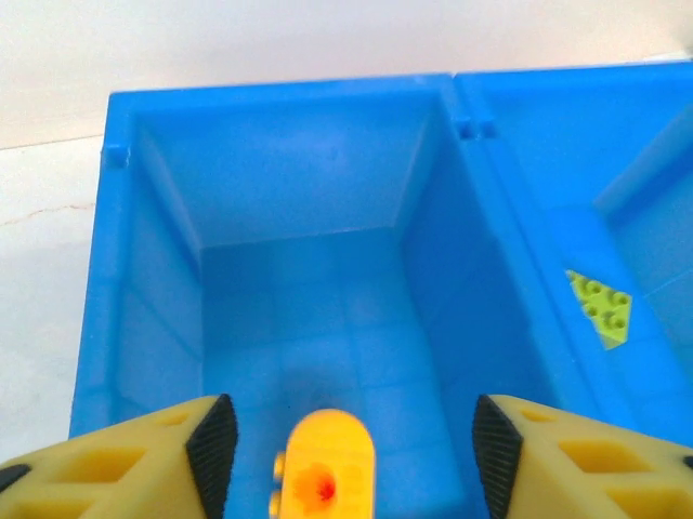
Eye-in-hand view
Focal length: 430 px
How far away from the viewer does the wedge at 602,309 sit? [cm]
That's 24.5 cm.
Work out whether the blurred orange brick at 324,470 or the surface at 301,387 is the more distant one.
The surface at 301,387, by depth.
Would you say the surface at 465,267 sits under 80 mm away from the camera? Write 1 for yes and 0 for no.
0
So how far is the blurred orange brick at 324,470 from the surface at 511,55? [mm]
346 mm
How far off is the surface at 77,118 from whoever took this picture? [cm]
Roughly 28.8 cm from the viewpoint.
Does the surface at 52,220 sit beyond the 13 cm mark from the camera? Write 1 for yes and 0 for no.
1
